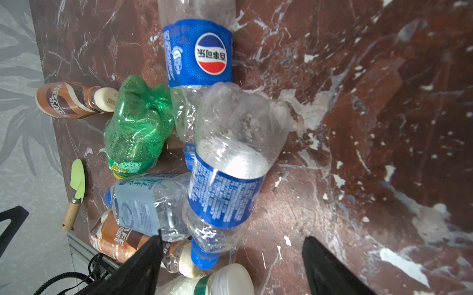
Input: After mirroring the image left-to-right, is the brown bottle at pixel x=71, y=100 on the left or right side?
Output: Right
Input: After turning the printed photo 180 degrees, which side of the brown bottle at pixel x=71, y=100 is the Pepsi bottle at pixel x=196, y=22 on, left or right?
Output: Left
Input: Going from the bottom of the image toward the top, which do you get to later: the brown bottle at pixel x=71, y=100 or the Pepsi bottle at pixel x=196, y=22?
Output: The Pepsi bottle
